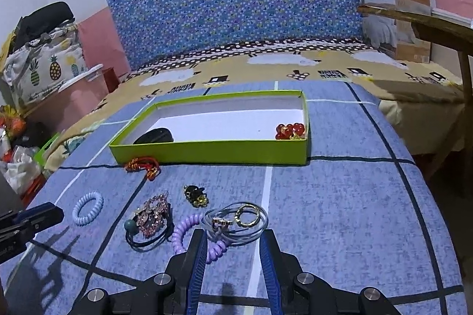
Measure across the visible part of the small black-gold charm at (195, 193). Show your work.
Real span ≈ 2.4 cm
Edges: (192, 184), (199, 206)
Span in the image = √((199 − 192)² + (206 − 184)²) = 23 px
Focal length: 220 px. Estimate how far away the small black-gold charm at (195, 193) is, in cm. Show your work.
Distance from the camera = focal length × real span ÷ span in the image = 220 × 2.4 ÷ 23 = 23.0 cm
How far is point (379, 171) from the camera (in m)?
0.209
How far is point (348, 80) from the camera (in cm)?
60.3
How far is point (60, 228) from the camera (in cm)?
23.0
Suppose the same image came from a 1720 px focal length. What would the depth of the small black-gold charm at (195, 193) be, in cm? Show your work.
Distance from the camera = focal length × real span ÷ span in the image = 1720 × 2.4 ÷ 23 = 179.5 cm
